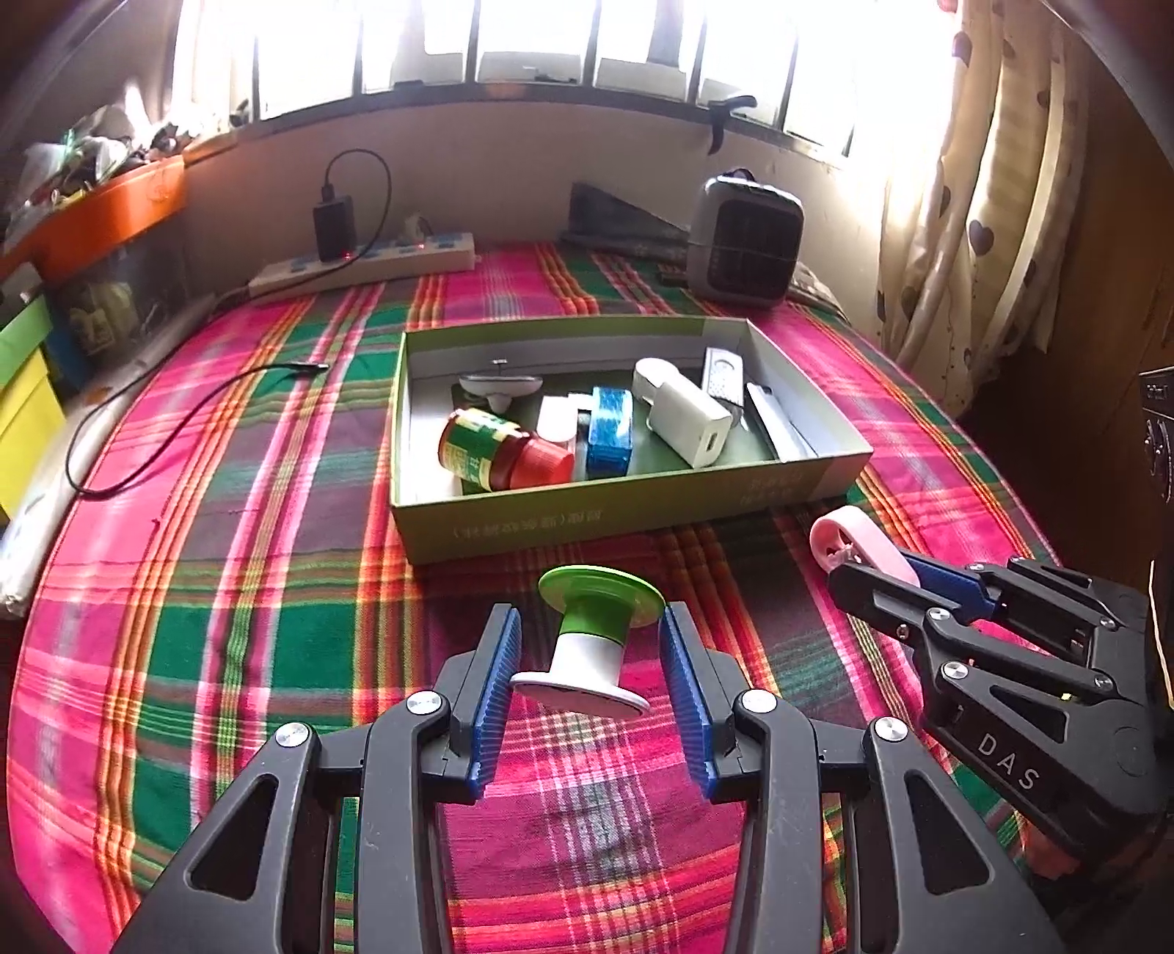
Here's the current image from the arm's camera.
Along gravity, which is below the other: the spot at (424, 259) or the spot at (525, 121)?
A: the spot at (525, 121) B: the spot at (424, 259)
B: the spot at (424, 259)
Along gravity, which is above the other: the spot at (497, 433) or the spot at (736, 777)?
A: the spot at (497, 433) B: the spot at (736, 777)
B: the spot at (736, 777)
